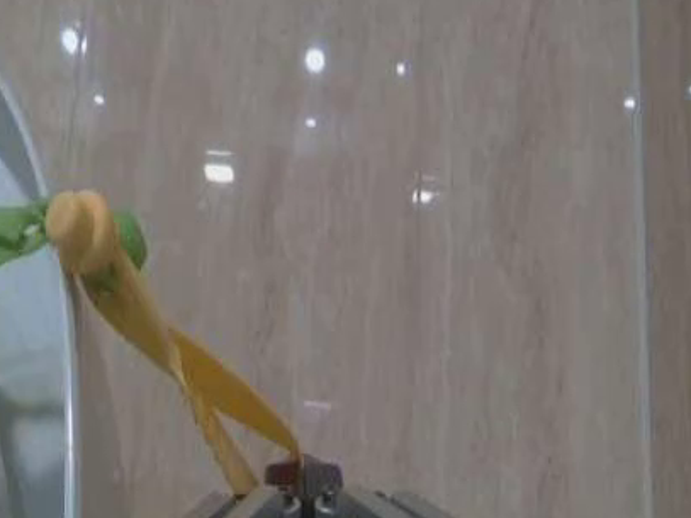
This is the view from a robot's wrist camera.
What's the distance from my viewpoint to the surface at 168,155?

Roughly 60.6 centimetres from the viewpoint.

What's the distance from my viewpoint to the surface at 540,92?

Roughly 66.8 centimetres from the viewpoint.

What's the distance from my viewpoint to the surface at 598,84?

Roughly 67.8 centimetres from the viewpoint.

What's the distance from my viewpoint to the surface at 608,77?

Roughly 68.1 centimetres from the viewpoint.

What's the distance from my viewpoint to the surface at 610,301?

Roughly 63.2 centimetres from the viewpoint.

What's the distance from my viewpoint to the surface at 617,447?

Roughly 60.5 centimetres from the viewpoint.

